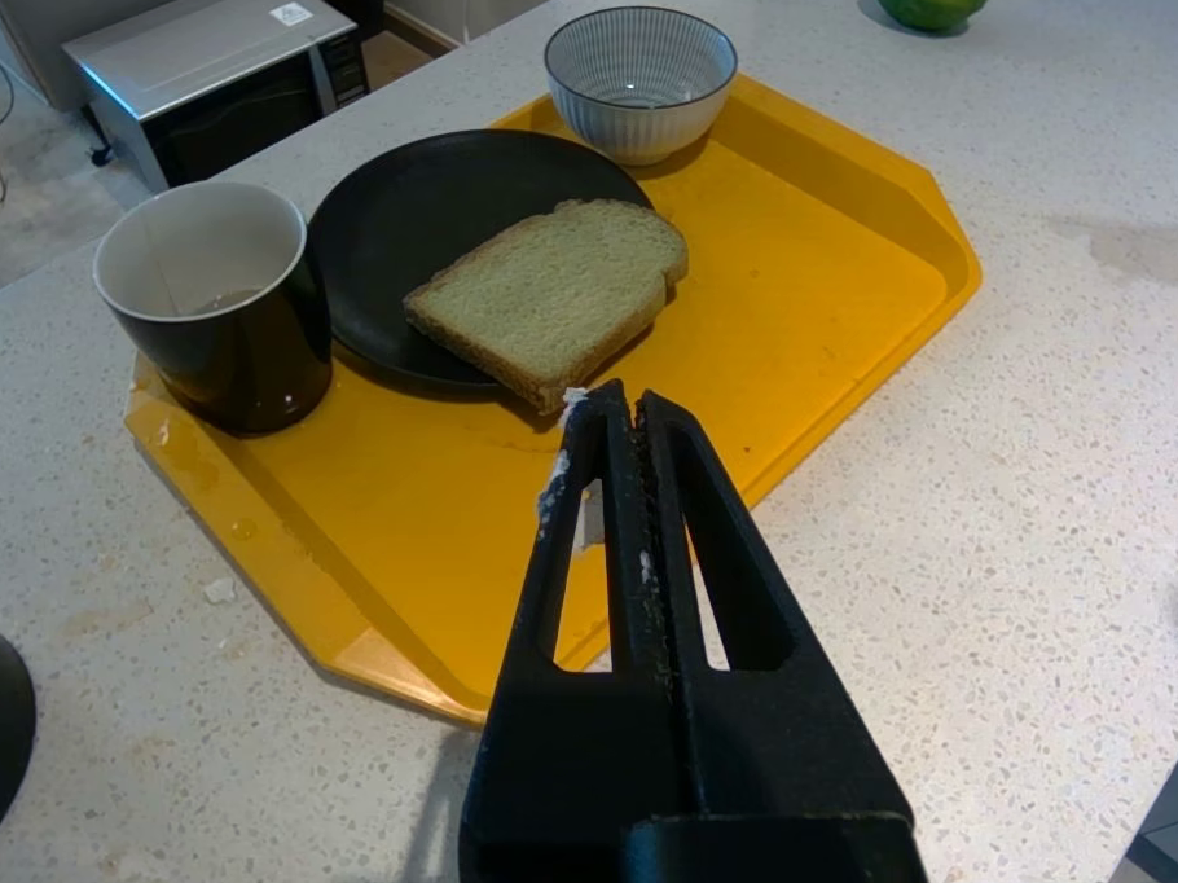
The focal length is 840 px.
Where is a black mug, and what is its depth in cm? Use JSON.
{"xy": [205, 268], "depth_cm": 41.7}
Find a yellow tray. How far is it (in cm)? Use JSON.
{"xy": [365, 508], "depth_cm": 40.1}
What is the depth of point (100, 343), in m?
0.47
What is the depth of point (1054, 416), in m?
0.43
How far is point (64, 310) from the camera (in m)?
0.48
